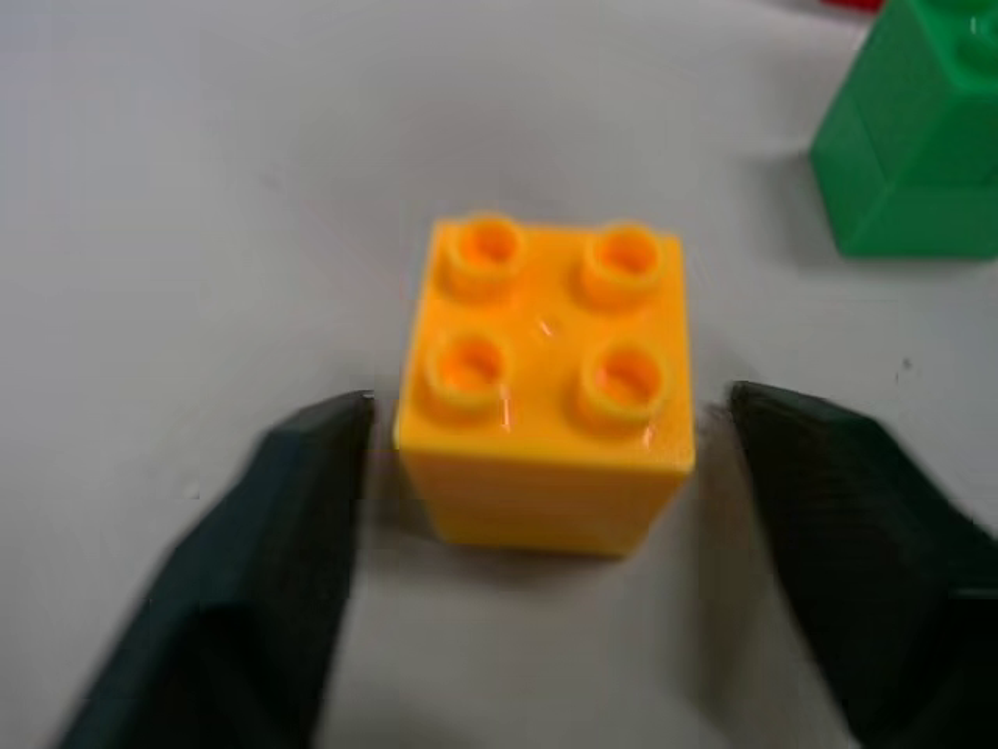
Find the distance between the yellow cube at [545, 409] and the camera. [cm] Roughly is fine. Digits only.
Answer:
7
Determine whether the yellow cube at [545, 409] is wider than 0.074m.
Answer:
no
